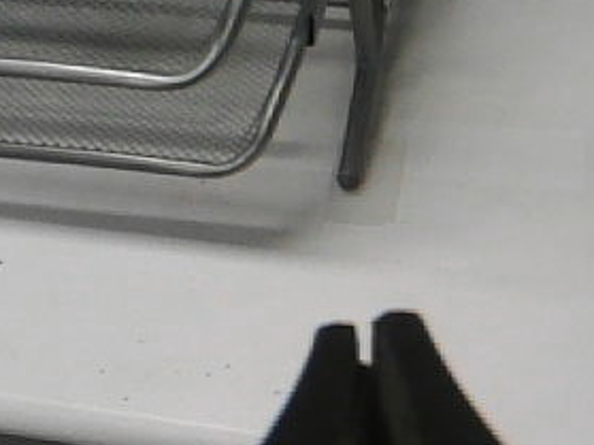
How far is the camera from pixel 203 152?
40.4 centimetres

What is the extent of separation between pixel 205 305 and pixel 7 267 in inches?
3.55

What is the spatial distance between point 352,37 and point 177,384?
0.177 meters

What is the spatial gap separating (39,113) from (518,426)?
0.243 meters

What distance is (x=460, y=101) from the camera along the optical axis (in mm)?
451

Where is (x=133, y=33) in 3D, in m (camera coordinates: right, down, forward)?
(-0.078, -0.091, 0.501)

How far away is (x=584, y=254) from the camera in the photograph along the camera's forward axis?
40.4cm

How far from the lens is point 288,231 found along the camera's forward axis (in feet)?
1.423

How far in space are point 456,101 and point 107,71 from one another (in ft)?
0.532

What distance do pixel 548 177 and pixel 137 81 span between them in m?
0.173

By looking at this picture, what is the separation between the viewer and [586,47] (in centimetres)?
45.4

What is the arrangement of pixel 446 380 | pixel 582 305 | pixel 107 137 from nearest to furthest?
1. pixel 446 380
2. pixel 582 305
3. pixel 107 137

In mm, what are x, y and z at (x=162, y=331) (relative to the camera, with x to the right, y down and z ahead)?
(-52, 42, 421)

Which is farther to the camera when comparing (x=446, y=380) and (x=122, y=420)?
(x=122, y=420)

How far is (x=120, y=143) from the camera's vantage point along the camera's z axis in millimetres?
433

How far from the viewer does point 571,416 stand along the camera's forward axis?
375 millimetres

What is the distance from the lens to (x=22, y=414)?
0.417 metres

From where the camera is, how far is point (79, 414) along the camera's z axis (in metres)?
0.412

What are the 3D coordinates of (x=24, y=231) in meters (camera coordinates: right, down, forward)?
(-0.116, 0.003, 0.460)

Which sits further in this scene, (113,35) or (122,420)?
(113,35)

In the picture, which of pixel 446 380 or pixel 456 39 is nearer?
pixel 446 380

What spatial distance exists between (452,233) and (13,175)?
19.8cm

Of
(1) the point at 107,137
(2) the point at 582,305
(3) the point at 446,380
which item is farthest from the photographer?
(1) the point at 107,137
